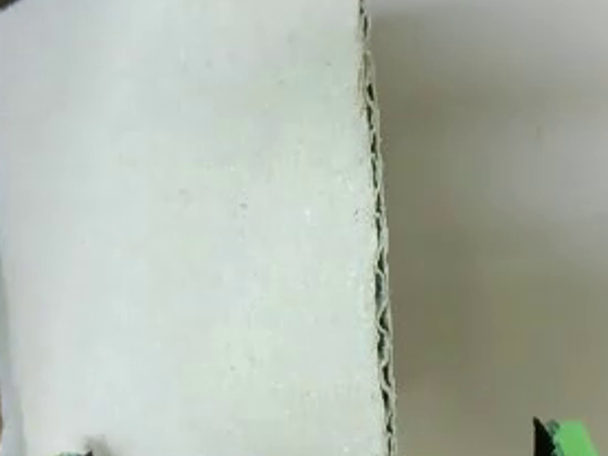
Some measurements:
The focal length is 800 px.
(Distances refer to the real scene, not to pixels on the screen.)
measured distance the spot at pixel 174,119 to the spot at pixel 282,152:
2.1 cm
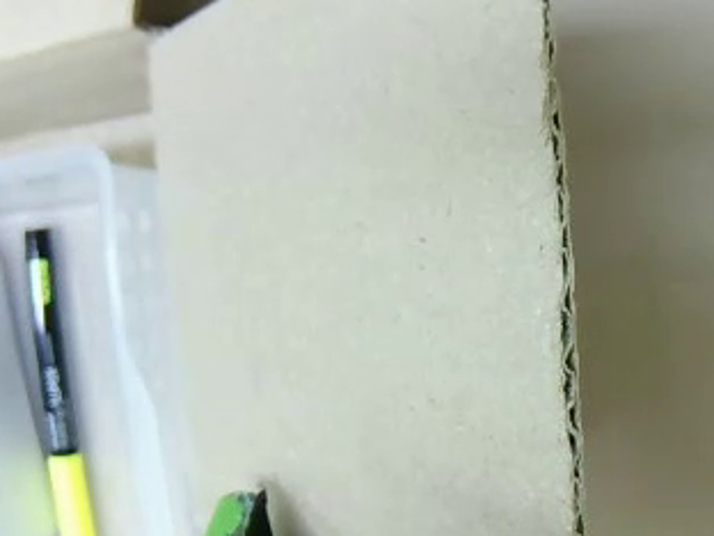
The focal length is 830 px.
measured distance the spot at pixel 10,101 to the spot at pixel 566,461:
21.3 cm
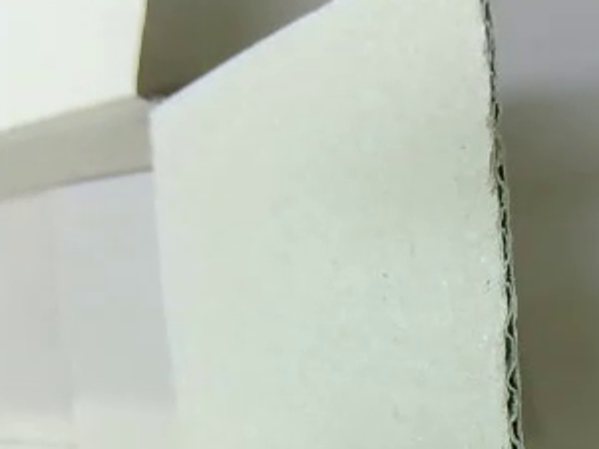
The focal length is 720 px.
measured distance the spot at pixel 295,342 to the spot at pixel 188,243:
4.0 cm
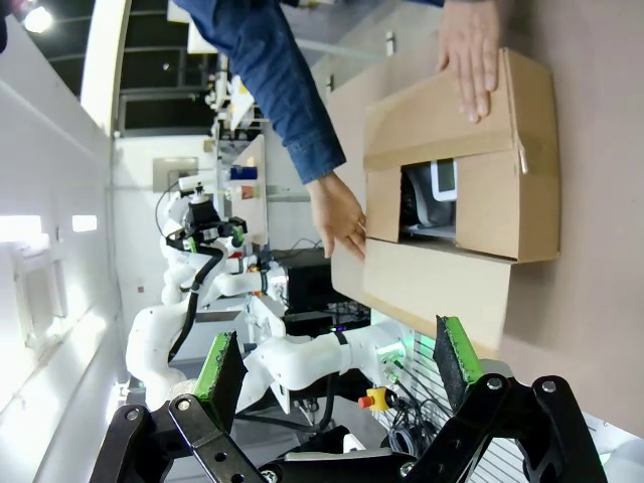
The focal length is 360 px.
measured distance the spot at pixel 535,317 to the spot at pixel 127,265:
624.1 cm
